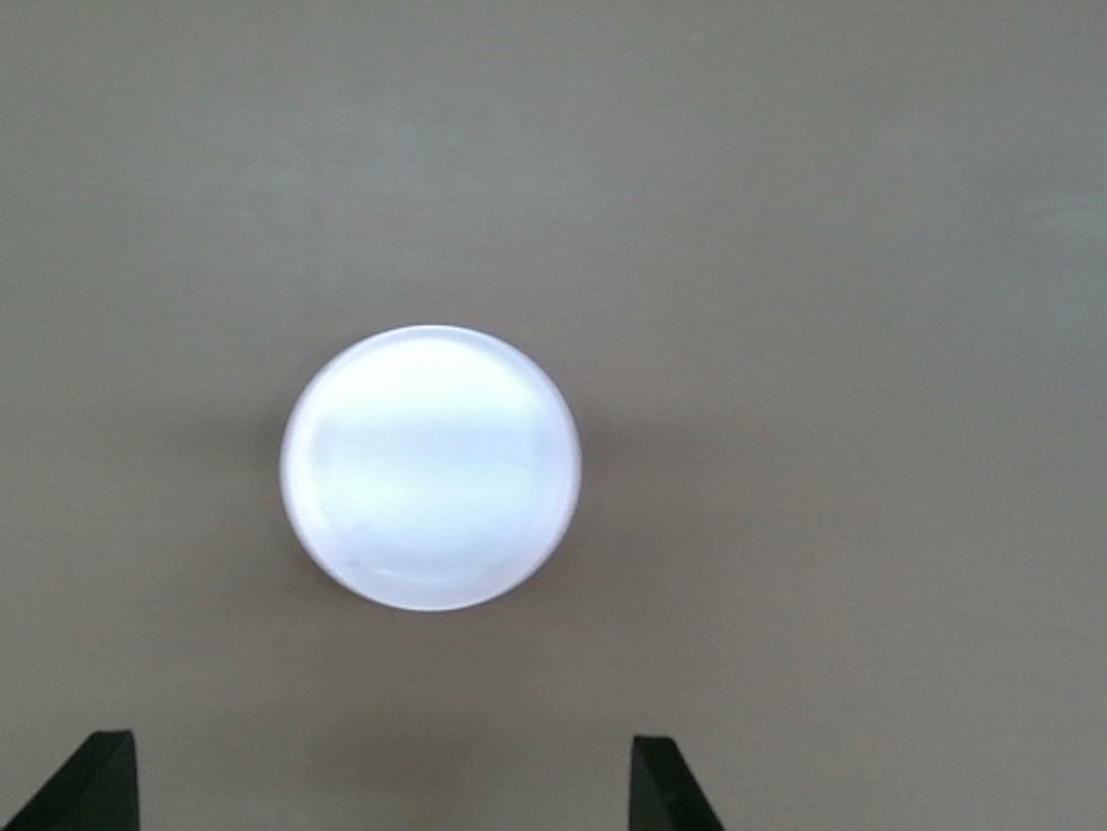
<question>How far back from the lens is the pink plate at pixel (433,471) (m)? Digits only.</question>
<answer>0.539</answer>
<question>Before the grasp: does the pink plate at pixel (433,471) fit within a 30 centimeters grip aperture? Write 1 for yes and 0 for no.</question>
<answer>1</answer>
